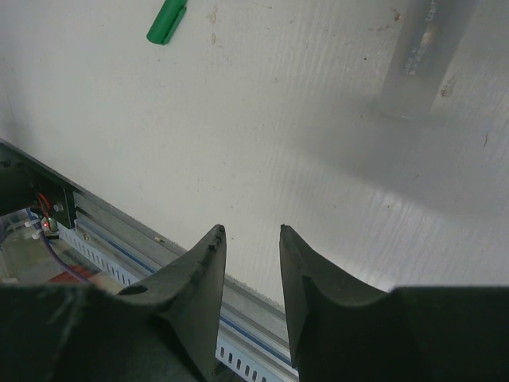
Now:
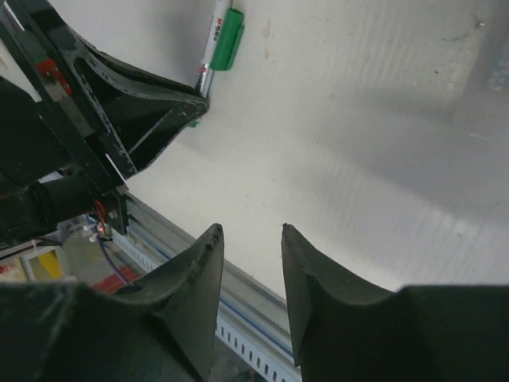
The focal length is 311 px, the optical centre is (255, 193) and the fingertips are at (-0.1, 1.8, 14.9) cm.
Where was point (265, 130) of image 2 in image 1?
[214, 114]
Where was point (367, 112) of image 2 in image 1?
[307, 96]
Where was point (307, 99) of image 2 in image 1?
[253, 84]
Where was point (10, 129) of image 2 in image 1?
out of view
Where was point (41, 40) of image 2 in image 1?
out of view
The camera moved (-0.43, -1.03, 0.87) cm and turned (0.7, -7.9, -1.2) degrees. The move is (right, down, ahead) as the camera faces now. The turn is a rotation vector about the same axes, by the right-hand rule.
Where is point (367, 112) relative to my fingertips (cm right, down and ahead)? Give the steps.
Same point in image 1: (307, 96)
Lens distortion: small
Without the rotation = (307, 96) rotated by (-0.7, 7.9, 1.2) degrees = (354, 99)
Parallax in x = 354 − 367 = -13 px
Pixels from centre = 354 − 255 = 99 px
Depth = (focal length × move right − pixels from centre × move ahead) ÷ parallax = (311 × (-0.43) − 99 × 0.87) ÷ (-13) = (-133.73 − 86.13) ÷ (-13) = -219.86 ÷ (-13) = 16.9 cm
Right of the camera = (x − centre x) × depth ÷ focal length = (367 − 255) × 16.9 ÷ 311 = 6.1 cm
Down from the camera = (y − centre y) × depth ÷ focal length = (112 − 193) × 16.9 ÷ 311 = -4.4 cm
From the fingertips = (right, down, depth) − fingertips = (6.1, -4.4, 16.9) − (-0.1, 1.8, 14.9) = (6.2, -6.2, 2.0) cm
Would closing now pinch that exact spot? no
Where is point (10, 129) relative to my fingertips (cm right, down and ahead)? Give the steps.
Same point in image 1: out of view, so can't triangulate
Estimated depth ≈ 15.4 cm
Right of the camera ≈ -12.3 cm
Down from the camera ≈ -3.2 cm
From the fingertips = (right, down, depth) − fingertips = (-12.3, -3.2, 15.4) − (-0.1, 1.8, 14.9) = (-12.2, -5.0, 0.5) cm
Would closing now pinch that exact spot? no
